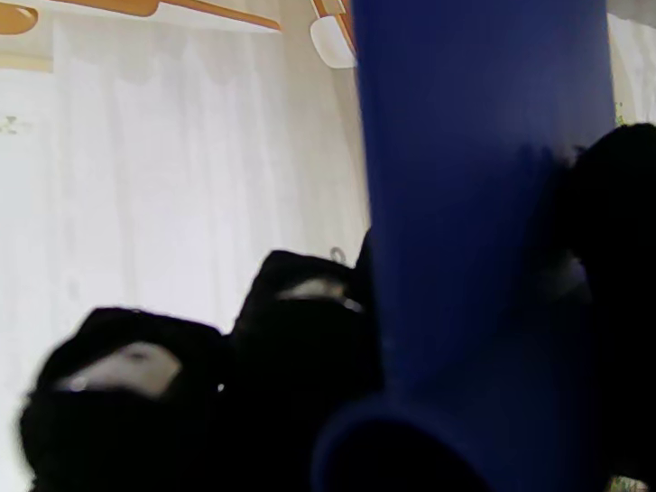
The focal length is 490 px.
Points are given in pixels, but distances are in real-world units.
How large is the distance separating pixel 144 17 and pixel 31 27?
7.0cm

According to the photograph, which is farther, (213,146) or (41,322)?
(213,146)

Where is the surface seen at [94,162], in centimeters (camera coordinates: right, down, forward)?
(-14.1, -5.0, 29.8)

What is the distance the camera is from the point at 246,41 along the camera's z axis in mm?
366

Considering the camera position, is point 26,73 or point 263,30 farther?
point 263,30

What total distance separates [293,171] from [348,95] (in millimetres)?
91

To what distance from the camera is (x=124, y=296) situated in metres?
0.294

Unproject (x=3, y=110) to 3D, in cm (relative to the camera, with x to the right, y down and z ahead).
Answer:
(-18.4, -7.7, 28.0)

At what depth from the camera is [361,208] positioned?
38.5 centimetres

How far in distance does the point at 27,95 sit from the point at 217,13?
5.67 inches

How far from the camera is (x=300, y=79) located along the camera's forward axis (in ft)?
1.258

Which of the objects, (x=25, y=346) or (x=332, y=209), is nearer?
(x=25, y=346)

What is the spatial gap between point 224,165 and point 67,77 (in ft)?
0.353

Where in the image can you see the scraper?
(485, 171)

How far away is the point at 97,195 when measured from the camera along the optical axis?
0.295 m

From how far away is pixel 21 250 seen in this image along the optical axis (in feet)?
0.893

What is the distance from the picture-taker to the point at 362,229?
1.251 ft

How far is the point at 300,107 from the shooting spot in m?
0.378
